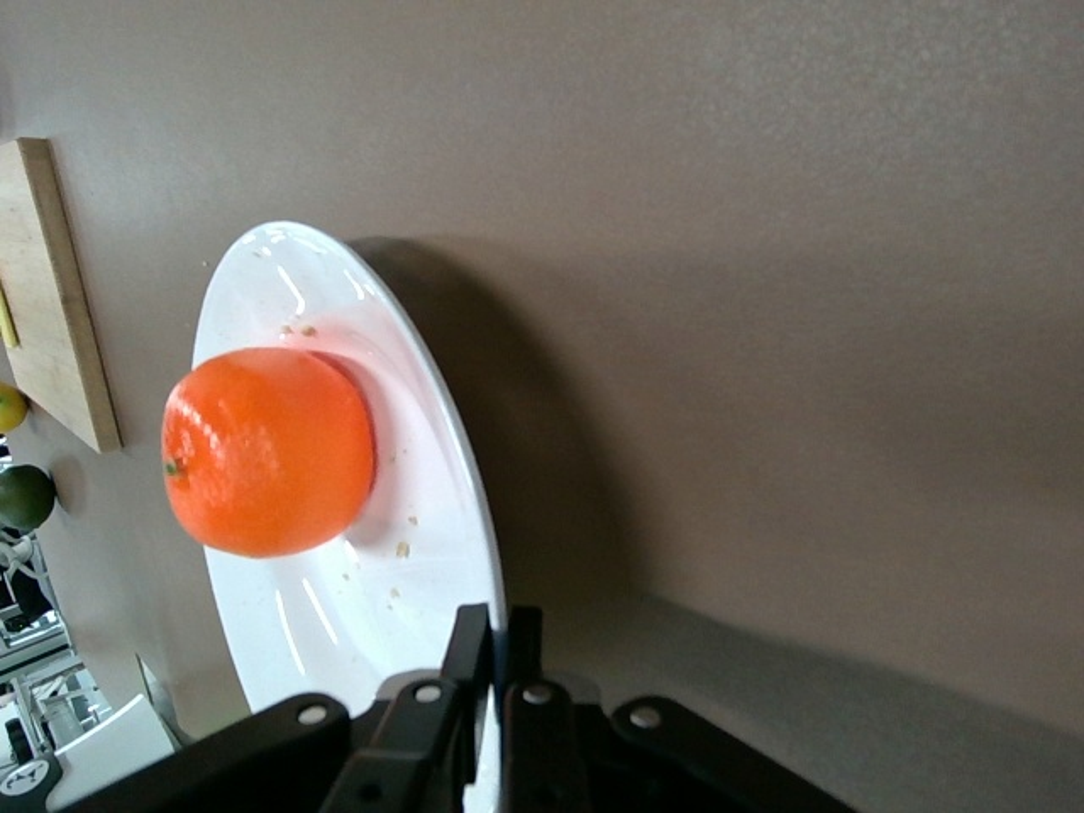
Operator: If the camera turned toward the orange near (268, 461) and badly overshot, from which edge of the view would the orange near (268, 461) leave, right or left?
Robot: Right.
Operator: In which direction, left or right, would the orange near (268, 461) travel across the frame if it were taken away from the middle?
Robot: Left.
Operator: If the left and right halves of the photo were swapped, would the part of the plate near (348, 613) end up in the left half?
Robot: No.
